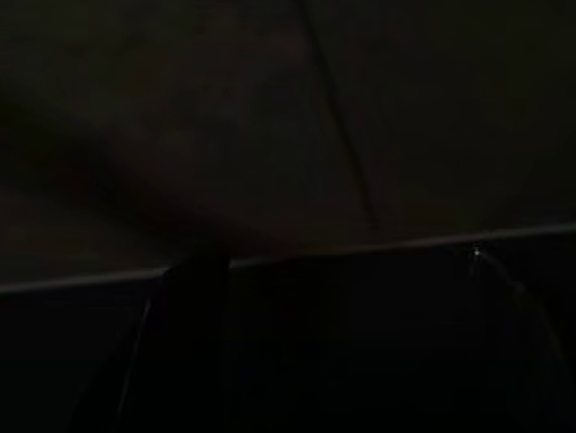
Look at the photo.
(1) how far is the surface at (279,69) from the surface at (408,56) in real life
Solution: 6.7cm
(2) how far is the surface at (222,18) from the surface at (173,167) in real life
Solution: 17.3cm
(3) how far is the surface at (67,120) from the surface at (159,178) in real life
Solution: 10.3cm
